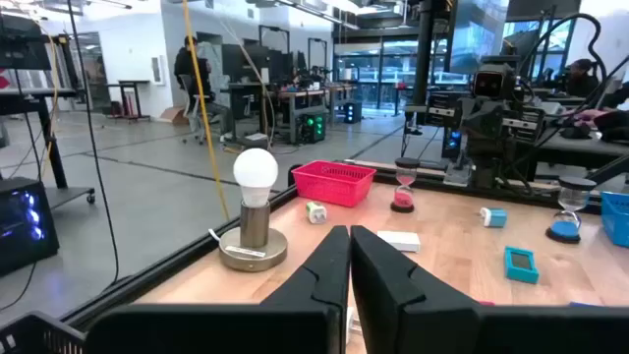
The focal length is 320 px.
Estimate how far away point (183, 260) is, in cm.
42.9
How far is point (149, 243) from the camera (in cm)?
209.4
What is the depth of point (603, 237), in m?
0.520
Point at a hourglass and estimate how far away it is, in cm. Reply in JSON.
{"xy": [407, 163], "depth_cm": 59.6}
